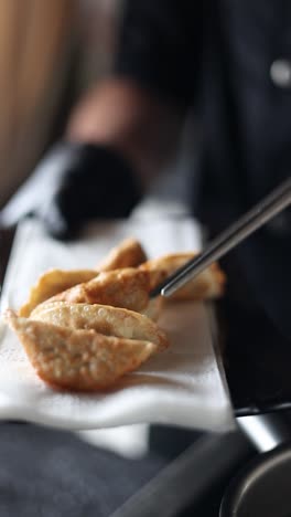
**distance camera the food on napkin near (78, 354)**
65.3 centimeters.

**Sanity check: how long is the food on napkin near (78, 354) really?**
8.5 centimeters.

